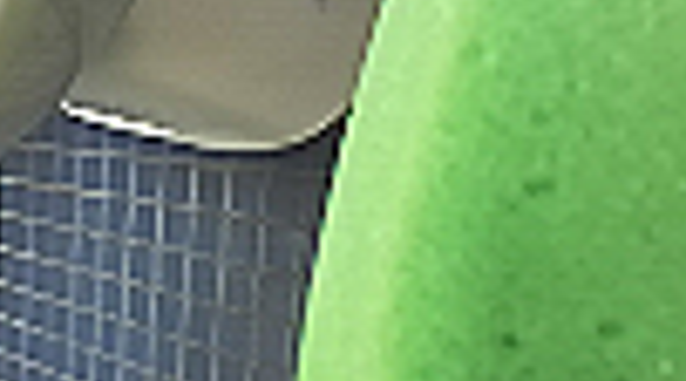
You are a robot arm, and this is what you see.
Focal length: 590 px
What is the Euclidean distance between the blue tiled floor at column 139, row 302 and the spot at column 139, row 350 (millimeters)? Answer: It's about 59 millimeters.
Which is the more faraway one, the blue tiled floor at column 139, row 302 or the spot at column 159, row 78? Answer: the blue tiled floor at column 139, row 302
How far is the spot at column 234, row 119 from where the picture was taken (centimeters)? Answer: The spot at column 234, row 119 sits about 50.1 centimeters away.
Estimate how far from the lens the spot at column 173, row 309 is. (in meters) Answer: 0.690 meters or so.
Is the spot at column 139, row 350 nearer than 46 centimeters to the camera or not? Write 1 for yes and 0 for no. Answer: 0
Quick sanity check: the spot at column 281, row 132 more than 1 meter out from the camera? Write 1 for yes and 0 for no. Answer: 0
